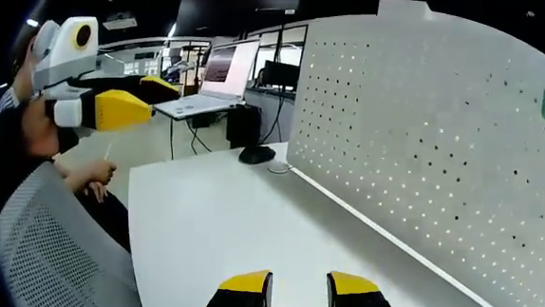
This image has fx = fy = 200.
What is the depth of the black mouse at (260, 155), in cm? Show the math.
True size ~ 9.4 cm
Endpoints: (239, 155), (274, 155)
Size in pixels = 274 - 239 = 35 px
Depth = focal length * true size / size in pixels = 200 * 9.4 / 35 = 53.7 cm
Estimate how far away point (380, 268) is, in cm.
25.8
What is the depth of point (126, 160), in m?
1.89
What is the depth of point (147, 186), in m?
0.33
